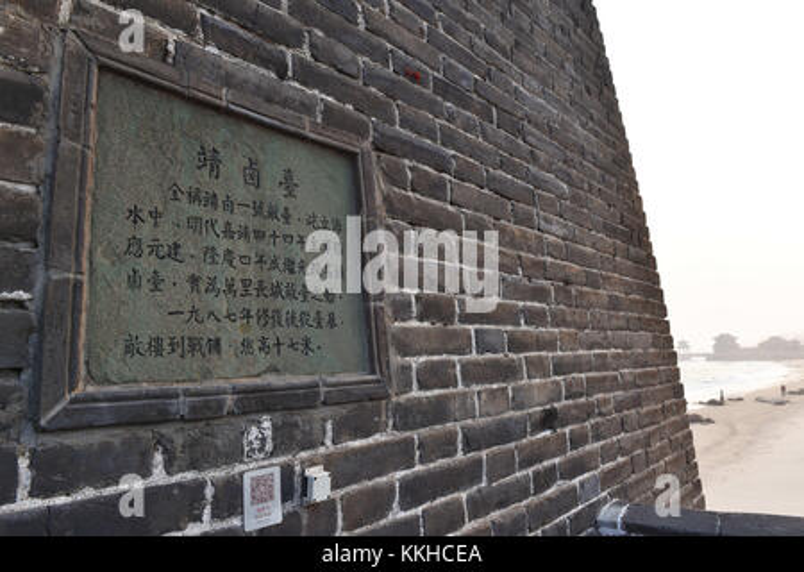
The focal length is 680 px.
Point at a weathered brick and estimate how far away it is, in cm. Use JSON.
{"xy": [115, 524], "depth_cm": 148.6}
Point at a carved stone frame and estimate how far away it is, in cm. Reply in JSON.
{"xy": [74, 251], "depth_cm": 147.1}
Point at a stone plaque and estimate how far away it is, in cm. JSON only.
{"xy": [211, 247], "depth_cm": 172.5}
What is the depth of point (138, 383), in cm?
154.3
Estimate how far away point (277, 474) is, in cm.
175.5
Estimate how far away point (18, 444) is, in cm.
137.2
